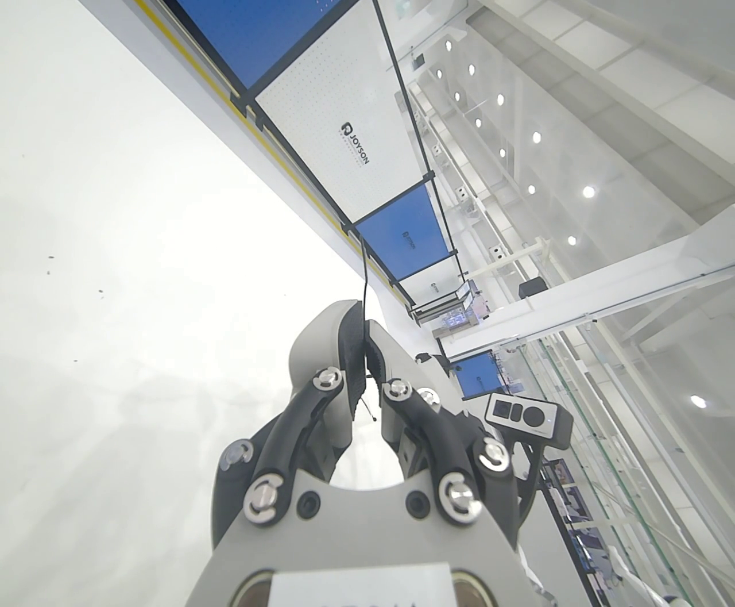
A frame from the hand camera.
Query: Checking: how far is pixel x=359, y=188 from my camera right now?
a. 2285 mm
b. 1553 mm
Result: a
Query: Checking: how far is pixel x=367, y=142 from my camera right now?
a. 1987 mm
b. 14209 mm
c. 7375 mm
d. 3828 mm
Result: a
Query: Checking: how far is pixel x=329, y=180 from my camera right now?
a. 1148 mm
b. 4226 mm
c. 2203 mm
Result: c
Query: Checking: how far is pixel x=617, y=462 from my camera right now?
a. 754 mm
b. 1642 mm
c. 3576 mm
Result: c
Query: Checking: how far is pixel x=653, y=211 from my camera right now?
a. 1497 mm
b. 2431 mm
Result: b
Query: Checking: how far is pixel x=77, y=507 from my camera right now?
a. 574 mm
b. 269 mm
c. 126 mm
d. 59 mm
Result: c
